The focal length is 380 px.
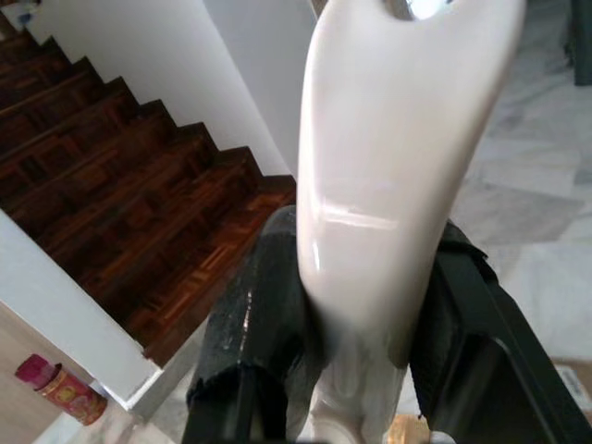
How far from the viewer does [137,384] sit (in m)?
1.162

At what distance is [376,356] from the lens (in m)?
0.067

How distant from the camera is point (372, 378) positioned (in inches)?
2.78

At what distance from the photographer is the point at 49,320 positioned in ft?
3.242

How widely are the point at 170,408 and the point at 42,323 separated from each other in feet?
1.544

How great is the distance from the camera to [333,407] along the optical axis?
0.246 feet

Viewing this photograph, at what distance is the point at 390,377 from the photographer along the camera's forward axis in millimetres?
73

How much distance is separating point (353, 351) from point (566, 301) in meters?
1.083

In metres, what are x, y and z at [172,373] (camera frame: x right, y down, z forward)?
(-0.411, 0.516, 1.233)

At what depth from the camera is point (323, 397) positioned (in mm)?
75

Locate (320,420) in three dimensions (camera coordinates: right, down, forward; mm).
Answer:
(5, 41, 75)

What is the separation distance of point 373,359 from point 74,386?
149.7 centimetres

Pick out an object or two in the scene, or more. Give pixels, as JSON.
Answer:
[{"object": "broom handle", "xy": [388, 185]}]

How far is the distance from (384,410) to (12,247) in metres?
1.123

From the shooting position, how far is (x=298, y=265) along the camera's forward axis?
63 millimetres
